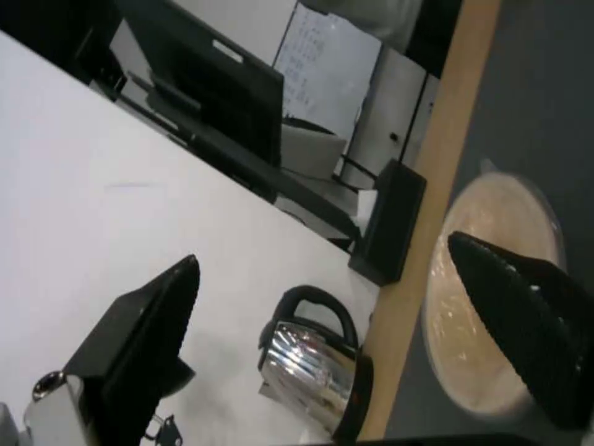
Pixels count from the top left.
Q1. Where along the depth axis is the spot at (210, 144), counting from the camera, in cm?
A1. About 91.2 centimetres from the camera.

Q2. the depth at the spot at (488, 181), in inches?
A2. The depth is 12.8 inches.

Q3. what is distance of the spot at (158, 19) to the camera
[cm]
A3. I'd say 79.5 centimetres.

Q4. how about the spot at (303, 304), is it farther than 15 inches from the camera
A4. Yes.

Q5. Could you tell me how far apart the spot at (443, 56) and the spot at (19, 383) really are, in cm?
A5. Best guess: 156.1 centimetres.

